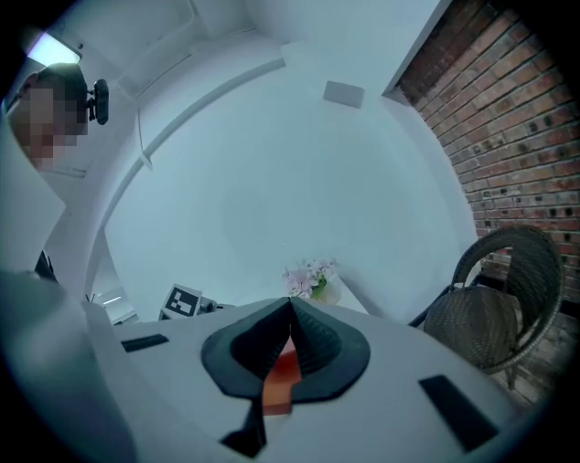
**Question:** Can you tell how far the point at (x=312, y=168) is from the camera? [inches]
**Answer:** About 26.6 inches

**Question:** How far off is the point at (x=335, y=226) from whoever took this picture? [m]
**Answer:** About 0.683 metres

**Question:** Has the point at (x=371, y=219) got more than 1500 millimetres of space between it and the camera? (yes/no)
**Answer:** No

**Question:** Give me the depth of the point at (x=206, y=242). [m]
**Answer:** About 0.715 metres

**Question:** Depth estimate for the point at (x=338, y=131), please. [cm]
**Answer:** About 66.1 centimetres

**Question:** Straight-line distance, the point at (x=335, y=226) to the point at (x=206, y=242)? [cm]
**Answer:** About 71.3 centimetres

